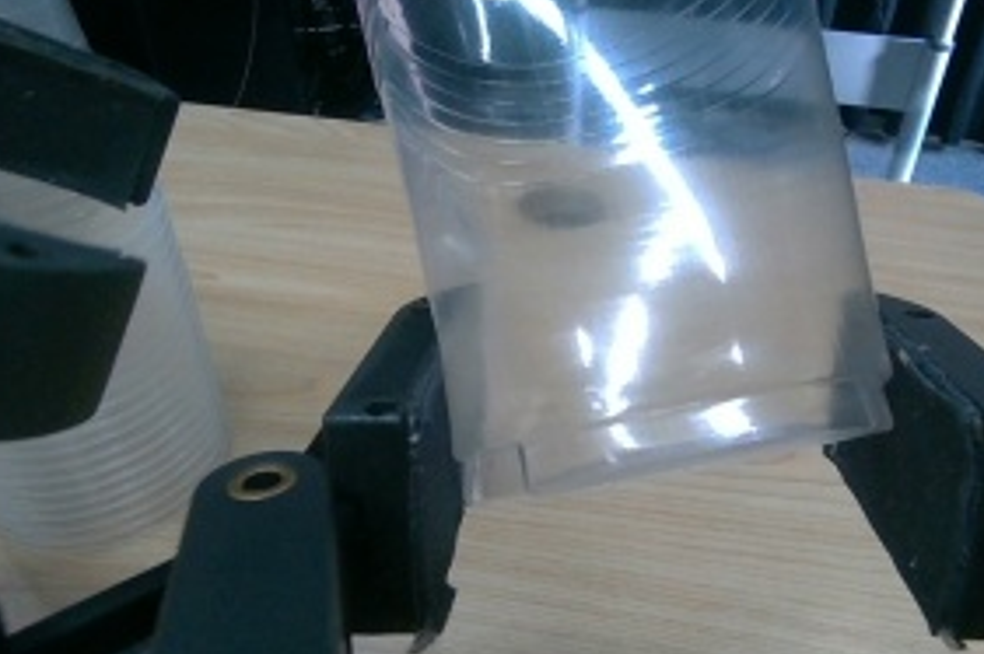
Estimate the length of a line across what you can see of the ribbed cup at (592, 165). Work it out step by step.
Real size: about 4.8 cm
Edges: (411, 203), (836, 115)
Size in the image = sqrt((836 - 411)^2 + (203 - 115)^2) = 434 px
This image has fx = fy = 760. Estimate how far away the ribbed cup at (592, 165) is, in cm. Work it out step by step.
Depth = focal length * real size / size in the image = 760 * 4.8 / 434 = 8.4 cm
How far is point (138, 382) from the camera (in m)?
0.205
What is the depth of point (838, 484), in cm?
25.7
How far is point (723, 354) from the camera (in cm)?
7.7
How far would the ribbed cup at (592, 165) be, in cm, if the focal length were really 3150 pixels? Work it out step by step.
Depth = focal length * real size / size in the image = 3150 * 4.8 / 434 = 34.8 cm
